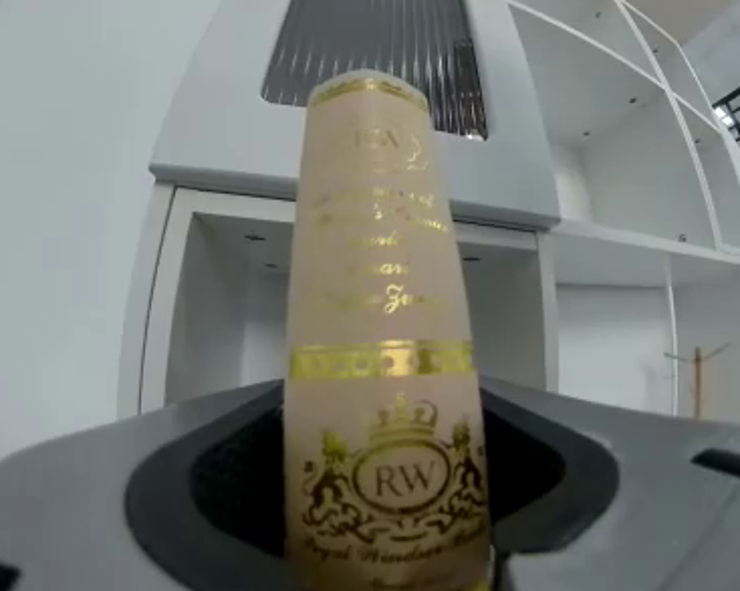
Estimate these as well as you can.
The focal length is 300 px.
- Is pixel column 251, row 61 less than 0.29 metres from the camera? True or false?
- True
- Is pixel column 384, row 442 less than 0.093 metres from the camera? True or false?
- True
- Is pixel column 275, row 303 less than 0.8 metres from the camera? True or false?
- True
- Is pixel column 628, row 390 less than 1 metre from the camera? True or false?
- True
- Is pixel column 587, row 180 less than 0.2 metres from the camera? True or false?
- False
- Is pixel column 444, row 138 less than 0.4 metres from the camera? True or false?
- True
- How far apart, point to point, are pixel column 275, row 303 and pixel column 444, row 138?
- Roughly 0.311 metres
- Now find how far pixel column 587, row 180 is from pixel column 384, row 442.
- Roughly 0.728 metres
